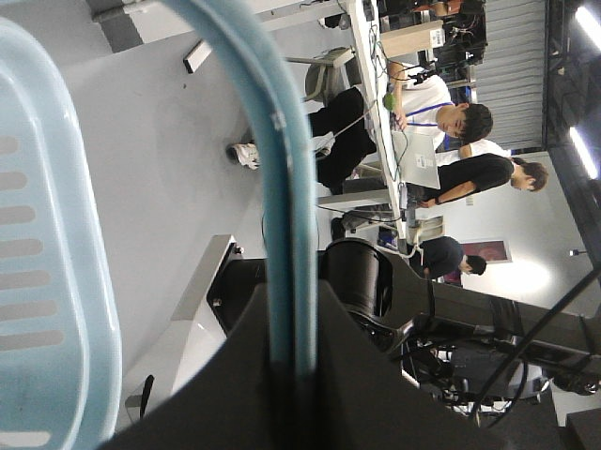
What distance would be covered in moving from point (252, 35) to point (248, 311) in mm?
56

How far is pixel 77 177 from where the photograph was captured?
24.9cm

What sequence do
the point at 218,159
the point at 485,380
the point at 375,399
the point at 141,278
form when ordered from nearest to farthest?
the point at 375,399, the point at 485,380, the point at 141,278, the point at 218,159

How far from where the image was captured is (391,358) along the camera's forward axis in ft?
1.526

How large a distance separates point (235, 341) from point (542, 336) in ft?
1.380

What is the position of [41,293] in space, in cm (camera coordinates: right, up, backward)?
(-13.5, -4.9, -25.5)

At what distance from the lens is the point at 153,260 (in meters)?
1.679

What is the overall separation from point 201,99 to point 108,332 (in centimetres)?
201.3

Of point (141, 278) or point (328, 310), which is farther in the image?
point (141, 278)

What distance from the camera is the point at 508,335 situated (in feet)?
1.383

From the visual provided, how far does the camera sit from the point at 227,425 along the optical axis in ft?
0.206

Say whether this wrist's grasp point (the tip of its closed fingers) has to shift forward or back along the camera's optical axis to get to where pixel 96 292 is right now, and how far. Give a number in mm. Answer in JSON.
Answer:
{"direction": "forward", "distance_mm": 138}

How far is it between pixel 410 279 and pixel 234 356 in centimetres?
39.2

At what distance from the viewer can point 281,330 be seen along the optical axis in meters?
0.086

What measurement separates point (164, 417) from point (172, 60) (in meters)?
2.063

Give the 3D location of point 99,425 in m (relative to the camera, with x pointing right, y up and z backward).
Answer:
(-0.100, -0.117, -0.247)

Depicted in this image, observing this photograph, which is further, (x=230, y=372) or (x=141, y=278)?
(x=141, y=278)

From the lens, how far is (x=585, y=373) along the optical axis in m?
0.412

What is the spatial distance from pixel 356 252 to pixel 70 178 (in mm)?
281

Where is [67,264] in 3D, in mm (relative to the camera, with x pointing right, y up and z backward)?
(-120, -33, -252)

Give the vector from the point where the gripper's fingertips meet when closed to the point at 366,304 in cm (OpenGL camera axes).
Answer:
(6.9, -5.9, -29.4)

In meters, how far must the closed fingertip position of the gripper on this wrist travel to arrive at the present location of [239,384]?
0.047

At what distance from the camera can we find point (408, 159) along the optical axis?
237.8 centimetres

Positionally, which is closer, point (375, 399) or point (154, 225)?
point (375, 399)

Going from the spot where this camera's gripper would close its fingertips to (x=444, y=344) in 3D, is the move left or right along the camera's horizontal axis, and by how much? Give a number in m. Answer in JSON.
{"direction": "right", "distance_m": 0.141}

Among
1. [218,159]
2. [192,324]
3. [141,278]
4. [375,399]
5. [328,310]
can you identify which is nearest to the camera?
[375,399]

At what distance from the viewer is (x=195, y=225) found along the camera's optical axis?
198.3cm
